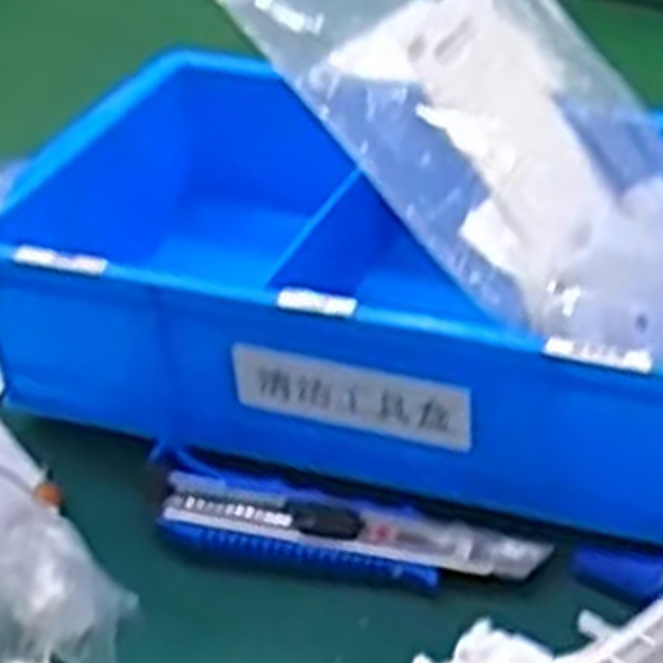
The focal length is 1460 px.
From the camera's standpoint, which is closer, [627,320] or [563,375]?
[563,375]

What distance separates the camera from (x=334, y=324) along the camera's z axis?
0.56 metres

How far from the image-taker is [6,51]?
1.28 meters

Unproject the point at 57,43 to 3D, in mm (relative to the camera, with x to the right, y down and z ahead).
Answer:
(-233, -246, 1304)

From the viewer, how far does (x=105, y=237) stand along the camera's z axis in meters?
0.72

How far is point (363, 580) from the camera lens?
1.834 ft

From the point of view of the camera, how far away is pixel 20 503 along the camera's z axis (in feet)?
1.87

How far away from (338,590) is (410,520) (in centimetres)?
3.9

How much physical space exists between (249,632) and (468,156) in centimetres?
20.6

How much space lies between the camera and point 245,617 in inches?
21.99

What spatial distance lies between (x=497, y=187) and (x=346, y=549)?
158 millimetres

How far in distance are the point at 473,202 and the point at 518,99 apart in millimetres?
71

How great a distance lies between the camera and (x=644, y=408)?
0.52 meters

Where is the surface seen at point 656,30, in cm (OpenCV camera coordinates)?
(20.3, -18.8, 91.0)

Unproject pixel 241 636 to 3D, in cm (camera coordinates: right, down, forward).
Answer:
(-3.4, 11.6, 55.3)

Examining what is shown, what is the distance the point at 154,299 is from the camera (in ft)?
1.93

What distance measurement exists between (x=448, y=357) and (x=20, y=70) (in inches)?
33.21

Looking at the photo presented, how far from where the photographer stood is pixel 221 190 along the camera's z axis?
776 mm

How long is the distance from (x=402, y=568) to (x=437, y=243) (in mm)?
124

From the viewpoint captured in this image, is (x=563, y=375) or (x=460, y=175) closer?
(x=563, y=375)
